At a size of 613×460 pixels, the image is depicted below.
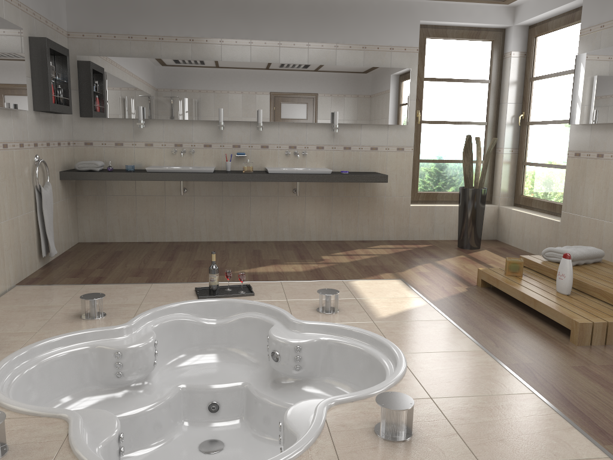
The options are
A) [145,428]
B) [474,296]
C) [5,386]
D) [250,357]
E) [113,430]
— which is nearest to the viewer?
[113,430]

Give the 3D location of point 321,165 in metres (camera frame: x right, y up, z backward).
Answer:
(0.17, 0.71, -5.85)

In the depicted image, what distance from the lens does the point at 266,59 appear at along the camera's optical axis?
5.58 metres

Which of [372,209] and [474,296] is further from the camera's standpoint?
[372,209]

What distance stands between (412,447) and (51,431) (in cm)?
138

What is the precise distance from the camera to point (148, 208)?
5680mm

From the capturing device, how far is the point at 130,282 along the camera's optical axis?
13.6 feet

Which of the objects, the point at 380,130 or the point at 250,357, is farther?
the point at 380,130

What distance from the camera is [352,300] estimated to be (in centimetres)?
379

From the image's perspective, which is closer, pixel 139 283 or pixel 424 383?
pixel 424 383

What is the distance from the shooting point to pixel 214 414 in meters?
3.31

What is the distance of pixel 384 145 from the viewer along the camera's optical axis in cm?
590

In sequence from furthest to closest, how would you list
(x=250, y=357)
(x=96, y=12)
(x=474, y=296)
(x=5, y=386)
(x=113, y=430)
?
(x=96, y=12), (x=474, y=296), (x=250, y=357), (x=5, y=386), (x=113, y=430)

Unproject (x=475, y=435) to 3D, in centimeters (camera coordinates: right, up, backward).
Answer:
(66, -80, -207)

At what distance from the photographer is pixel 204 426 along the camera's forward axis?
3.28 m

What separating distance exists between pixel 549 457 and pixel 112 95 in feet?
16.3

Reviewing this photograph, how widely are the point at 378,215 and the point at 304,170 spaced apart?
3.68 ft

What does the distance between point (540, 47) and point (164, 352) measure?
4.93m

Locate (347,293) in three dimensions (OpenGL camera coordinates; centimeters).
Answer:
(31, -47, -396)

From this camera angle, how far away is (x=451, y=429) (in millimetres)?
2110

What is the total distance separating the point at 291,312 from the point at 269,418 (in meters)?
0.68

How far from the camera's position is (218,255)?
515 centimetres

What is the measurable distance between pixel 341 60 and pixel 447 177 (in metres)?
1.85
